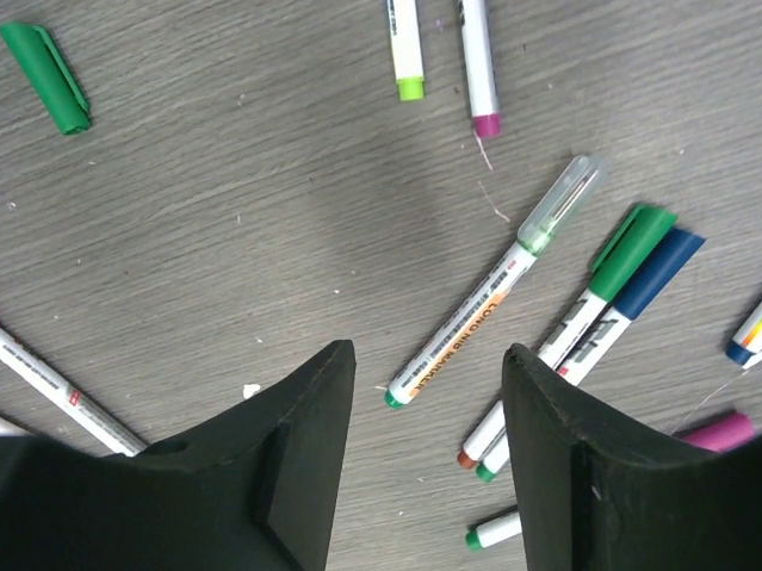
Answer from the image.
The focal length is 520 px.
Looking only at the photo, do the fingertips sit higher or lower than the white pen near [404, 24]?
lower
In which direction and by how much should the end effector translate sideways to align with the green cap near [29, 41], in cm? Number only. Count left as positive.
+15.0
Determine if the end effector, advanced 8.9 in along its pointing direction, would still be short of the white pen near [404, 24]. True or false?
false
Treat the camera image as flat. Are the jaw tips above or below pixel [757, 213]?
below
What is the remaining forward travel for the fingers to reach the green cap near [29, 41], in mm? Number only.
116
